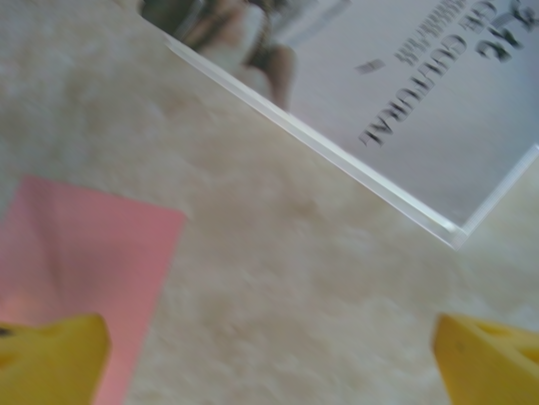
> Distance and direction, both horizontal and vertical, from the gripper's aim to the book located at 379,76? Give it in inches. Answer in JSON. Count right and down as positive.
{"right_in": 2.1, "down_in": -2.3}
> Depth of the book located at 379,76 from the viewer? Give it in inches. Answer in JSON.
{"answer_in": 6.5}
